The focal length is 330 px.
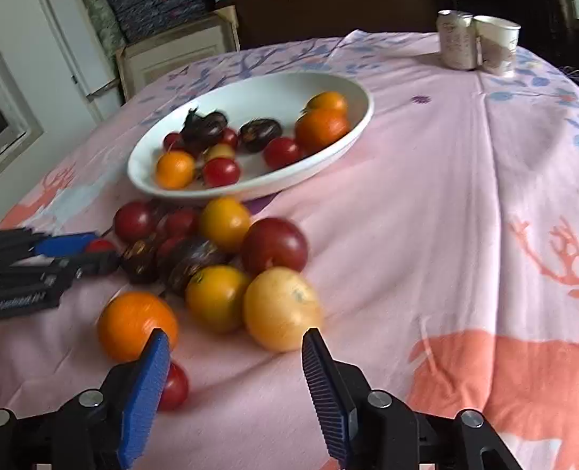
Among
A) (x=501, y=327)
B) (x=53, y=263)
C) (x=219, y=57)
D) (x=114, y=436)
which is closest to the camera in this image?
(x=114, y=436)

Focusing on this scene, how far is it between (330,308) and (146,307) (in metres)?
0.10

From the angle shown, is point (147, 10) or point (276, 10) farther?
point (147, 10)

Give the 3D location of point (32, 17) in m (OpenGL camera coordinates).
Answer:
(-1.068, 1.010, -0.867)

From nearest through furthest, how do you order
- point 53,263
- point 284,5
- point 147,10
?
point 53,263
point 284,5
point 147,10

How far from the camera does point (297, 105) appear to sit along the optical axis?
1.230 feet

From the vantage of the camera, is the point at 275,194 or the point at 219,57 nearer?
the point at 275,194

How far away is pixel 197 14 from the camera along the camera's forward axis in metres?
1.23

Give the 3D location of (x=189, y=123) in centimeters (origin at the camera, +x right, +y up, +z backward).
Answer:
(-8.9, 10.3, -27.9)

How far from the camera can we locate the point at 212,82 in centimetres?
56.1

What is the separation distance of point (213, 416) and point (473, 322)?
5.77 inches

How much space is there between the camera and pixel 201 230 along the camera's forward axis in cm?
21.8

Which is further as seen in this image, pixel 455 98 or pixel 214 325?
pixel 455 98

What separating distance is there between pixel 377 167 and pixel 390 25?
1.08m

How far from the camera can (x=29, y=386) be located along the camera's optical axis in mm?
155

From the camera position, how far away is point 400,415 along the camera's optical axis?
70 millimetres

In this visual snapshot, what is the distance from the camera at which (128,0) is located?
1196mm

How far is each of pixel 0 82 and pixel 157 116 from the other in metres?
1.16

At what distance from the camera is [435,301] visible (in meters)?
0.17

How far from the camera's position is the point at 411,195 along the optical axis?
23.9cm

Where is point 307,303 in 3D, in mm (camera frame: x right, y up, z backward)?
(9, -33, -157)

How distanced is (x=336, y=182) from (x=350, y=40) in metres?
0.49

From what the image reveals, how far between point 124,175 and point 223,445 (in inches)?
13.36
